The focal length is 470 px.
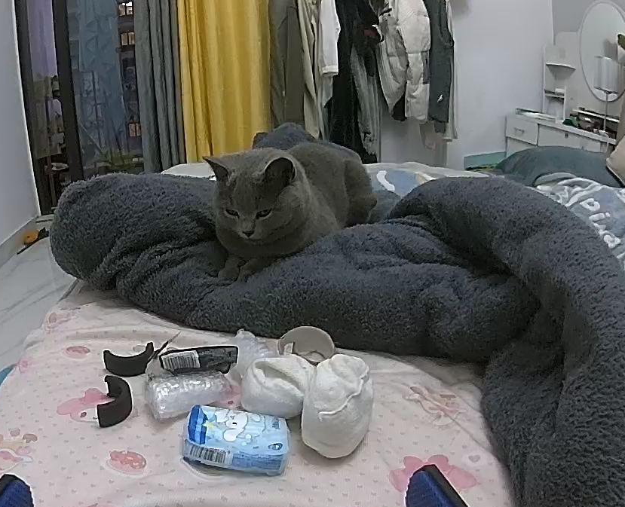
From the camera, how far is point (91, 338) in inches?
17.61

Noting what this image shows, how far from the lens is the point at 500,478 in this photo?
302 mm

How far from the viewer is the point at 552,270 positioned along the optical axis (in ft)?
1.083

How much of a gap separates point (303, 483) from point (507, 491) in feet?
0.509

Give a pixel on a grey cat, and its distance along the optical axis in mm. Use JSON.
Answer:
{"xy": [280, 207], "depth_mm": 496}

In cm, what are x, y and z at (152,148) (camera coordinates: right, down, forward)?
(-72.7, -51.5, 206.6)

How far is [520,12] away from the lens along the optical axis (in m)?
2.233

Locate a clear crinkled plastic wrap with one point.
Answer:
[182,395]

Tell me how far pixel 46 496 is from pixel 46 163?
8.455ft

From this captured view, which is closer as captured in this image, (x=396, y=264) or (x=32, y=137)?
(x=396, y=264)

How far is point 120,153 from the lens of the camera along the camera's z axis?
2.486 metres

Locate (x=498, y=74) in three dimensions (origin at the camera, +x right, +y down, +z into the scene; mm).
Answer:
(1081, -1038, 2349)

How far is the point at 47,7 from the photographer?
206.5 cm

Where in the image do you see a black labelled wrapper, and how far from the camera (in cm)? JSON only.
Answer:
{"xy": [197, 357], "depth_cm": 35.9}

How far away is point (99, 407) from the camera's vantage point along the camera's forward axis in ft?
1.038

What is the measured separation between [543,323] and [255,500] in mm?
285

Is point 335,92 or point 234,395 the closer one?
point 234,395

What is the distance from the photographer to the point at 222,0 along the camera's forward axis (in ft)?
6.309

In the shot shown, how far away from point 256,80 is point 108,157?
1034mm

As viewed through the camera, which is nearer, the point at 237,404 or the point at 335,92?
the point at 237,404

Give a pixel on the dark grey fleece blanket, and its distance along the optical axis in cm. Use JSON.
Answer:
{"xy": [484, 291], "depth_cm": 43.1}
